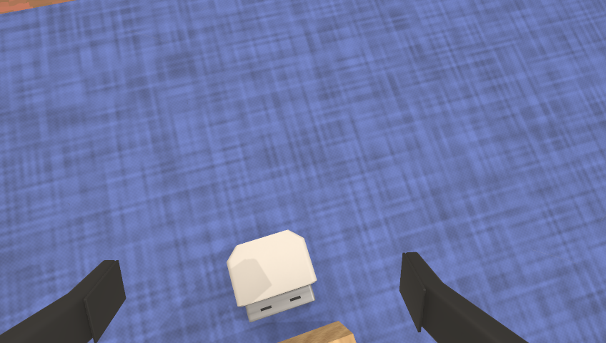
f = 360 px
i need the depth for pixel (577, 7)
Answer in cm.
Around 22.8 cm.
Which of pixel (139, 61) and the plug near (271, 274) is the camera farther from?
Pixel (139, 61) sits farther back.
Please tell me the depth of pixel (376, 271) as seen from the camera. Answer in cm.
That's 17.8 cm.
